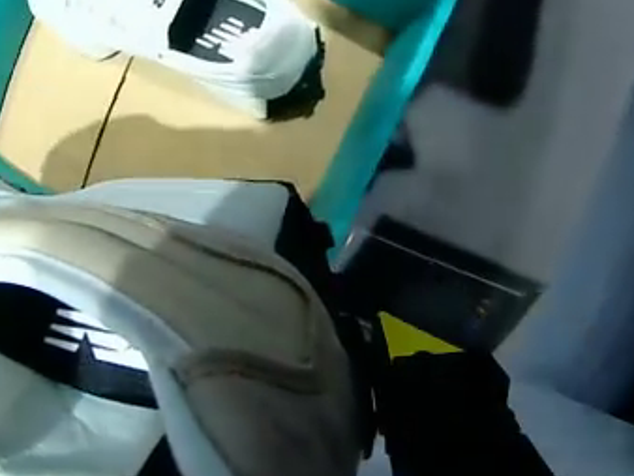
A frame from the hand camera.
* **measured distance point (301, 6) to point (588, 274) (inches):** 17.0
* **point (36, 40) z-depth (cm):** 29.8
